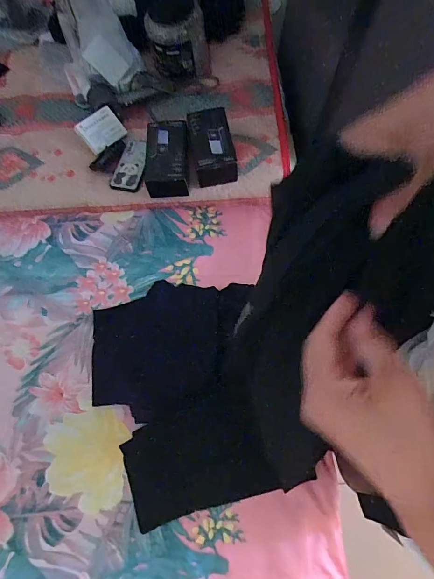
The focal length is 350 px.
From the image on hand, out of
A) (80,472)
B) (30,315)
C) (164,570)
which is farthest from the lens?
(30,315)

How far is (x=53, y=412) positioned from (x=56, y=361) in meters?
0.100

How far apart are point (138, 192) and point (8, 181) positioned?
0.336 m

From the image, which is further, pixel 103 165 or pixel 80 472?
pixel 103 165

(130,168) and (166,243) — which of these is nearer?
(166,243)

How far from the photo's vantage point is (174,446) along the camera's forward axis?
68.1cm

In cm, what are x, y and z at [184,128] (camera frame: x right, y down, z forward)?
(-8.3, -40.8, 89.2)

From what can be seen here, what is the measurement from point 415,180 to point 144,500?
2.200ft

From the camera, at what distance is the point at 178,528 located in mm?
633

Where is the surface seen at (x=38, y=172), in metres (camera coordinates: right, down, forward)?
(-0.464, -0.303, 0.917)

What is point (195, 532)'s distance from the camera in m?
0.631

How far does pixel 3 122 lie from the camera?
3.153 feet

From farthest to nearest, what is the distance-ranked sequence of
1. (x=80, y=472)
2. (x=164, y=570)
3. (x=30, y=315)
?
1. (x=30, y=315)
2. (x=80, y=472)
3. (x=164, y=570)

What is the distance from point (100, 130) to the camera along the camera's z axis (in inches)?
36.92

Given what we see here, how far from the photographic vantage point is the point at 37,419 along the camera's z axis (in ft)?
2.319

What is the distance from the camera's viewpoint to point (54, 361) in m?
0.741

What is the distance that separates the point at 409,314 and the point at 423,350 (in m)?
0.068

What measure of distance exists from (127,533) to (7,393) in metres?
0.358

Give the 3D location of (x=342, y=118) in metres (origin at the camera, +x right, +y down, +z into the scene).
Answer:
(0.250, -0.341, 0.704)

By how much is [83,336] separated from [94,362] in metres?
0.064

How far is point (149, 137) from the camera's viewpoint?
0.864m

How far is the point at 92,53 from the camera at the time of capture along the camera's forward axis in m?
0.947

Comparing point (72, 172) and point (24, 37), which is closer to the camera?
point (72, 172)
